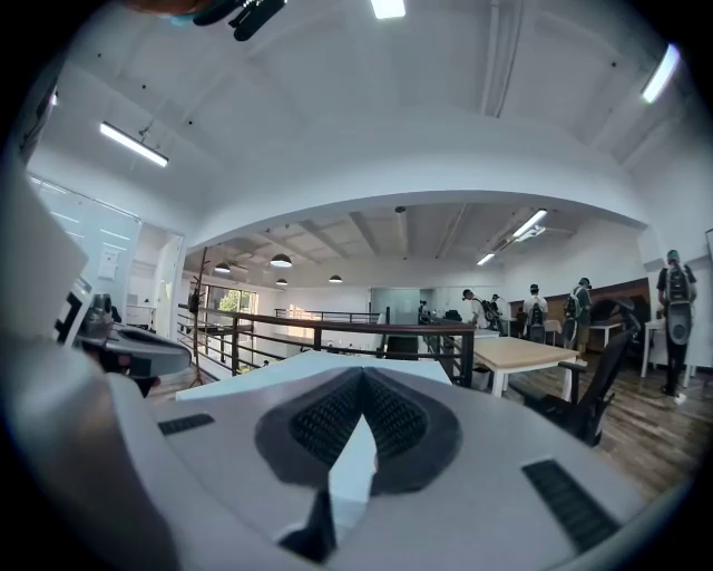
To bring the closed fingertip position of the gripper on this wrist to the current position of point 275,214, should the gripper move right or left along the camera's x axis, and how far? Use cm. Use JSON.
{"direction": "left", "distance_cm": 102.8}

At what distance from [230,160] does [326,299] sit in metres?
5.416

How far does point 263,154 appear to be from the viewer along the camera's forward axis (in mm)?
2203

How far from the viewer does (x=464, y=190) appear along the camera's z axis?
1229 millimetres

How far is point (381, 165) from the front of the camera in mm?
1509

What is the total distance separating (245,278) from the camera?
5.637 m

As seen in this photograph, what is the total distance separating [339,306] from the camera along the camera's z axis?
21.324ft

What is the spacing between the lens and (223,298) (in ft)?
18.013

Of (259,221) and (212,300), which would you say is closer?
(259,221)

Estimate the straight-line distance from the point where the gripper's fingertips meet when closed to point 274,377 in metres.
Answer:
0.839

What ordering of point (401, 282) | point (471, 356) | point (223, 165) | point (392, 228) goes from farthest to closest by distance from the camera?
point (401, 282) > point (392, 228) > point (223, 165) > point (471, 356)

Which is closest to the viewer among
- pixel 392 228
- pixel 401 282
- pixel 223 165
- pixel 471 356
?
pixel 471 356

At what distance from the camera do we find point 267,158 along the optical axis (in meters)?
2.141

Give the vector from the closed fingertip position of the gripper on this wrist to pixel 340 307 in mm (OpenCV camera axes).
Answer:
(-881, 843, 6378)

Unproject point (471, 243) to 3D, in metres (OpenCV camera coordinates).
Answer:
(3.743, -1.401, 5.137)

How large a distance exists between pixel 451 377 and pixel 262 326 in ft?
24.215

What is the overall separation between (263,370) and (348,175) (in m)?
1.850

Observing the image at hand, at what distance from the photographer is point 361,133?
5.505 ft

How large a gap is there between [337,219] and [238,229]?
3.069 metres

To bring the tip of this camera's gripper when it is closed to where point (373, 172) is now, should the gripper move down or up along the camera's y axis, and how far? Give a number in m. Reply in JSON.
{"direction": "up", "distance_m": 1.185}

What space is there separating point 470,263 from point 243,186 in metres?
6.941

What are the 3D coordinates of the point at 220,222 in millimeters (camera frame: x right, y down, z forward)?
(-2409, -1041, 2237)

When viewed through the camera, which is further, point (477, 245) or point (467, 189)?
point (477, 245)

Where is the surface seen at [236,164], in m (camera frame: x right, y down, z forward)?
(-2.488, -2.360, 2.429)

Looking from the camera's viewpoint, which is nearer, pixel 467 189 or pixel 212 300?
pixel 467 189

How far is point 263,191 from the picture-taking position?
1.986m

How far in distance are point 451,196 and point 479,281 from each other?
5387 mm
